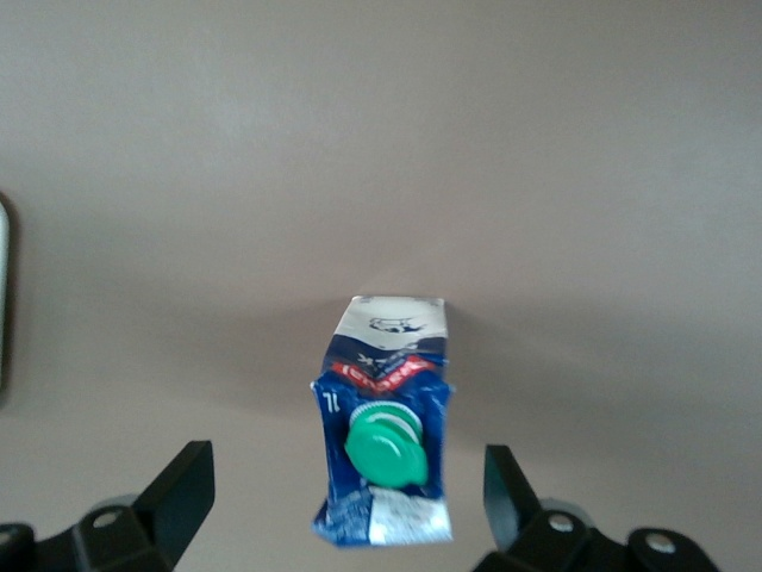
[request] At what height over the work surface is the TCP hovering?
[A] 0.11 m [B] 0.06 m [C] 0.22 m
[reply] [C]
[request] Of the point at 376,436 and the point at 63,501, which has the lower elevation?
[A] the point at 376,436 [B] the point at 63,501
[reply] [B]
